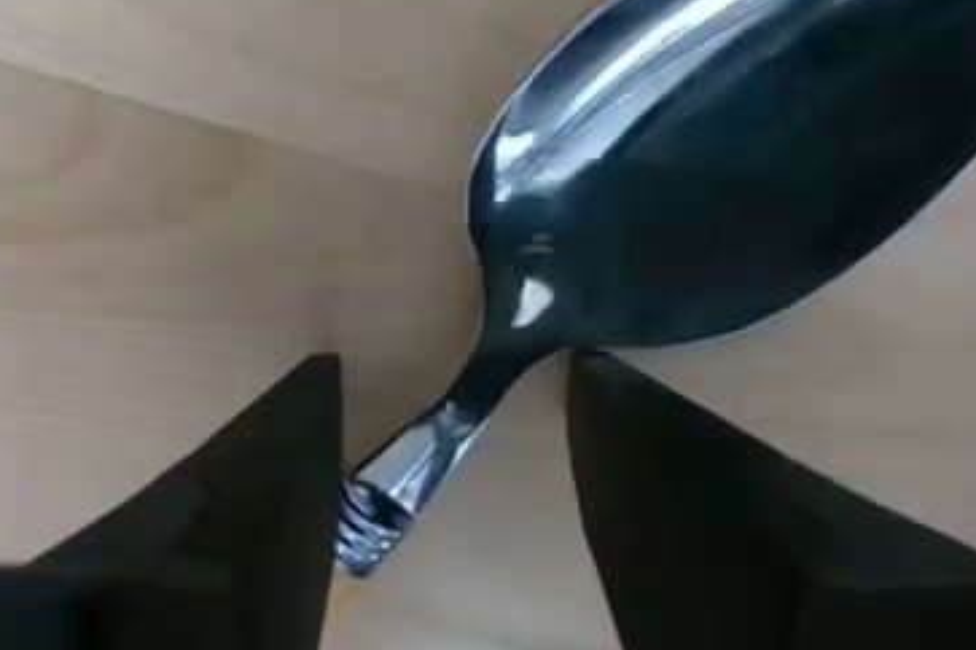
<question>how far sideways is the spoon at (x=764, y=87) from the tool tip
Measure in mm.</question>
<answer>29 mm to the right.</answer>
